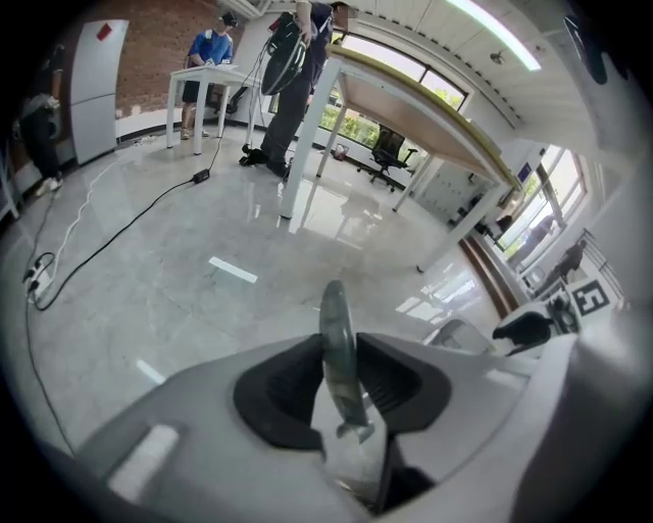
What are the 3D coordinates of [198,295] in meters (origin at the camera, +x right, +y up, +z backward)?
(-0.391, -0.101, -0.361)

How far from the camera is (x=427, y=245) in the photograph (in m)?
1.277

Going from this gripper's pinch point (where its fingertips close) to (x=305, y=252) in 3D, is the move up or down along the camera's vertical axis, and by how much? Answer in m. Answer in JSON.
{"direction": "up", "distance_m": 0.089}

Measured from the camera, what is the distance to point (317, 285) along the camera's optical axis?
0.559 meters

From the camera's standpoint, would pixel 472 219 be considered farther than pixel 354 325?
Yes

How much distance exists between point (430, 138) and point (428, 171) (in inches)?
85.09

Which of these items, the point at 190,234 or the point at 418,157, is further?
the point at 418,157

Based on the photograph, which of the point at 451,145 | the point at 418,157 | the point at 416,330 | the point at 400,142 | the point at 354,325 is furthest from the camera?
the point at 418,157

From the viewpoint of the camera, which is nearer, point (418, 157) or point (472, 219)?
point (472, 219)

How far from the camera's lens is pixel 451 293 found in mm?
905

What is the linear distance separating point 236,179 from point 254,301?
86.6cm

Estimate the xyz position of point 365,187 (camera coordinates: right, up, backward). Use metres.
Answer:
(0.409, 0.902, -1.754)

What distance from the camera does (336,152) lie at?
2363mm

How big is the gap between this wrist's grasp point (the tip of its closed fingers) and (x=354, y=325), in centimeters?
43.4

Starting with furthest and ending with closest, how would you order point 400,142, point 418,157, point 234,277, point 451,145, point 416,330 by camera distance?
point 418,157, point 400,142, point 451,145, point 416,330, point 234,277

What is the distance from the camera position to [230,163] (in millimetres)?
962

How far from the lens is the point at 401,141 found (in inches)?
82.89

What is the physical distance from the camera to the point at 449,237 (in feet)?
2.427

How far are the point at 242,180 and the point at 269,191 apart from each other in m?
0.219

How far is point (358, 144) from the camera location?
2.501m

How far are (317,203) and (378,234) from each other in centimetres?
45.8

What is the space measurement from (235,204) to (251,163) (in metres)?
0.682

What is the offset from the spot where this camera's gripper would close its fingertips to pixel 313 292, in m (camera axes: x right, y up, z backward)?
(-0.073, -0.058, -0.422)

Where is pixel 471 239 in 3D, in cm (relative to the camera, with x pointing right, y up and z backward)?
(232.2, 36.0, -202.9)

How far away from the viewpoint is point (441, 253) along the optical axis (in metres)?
0.792

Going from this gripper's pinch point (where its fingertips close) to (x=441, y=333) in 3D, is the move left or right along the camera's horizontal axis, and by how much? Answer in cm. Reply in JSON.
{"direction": "right", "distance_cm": 41.8}

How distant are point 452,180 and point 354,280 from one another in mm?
2945
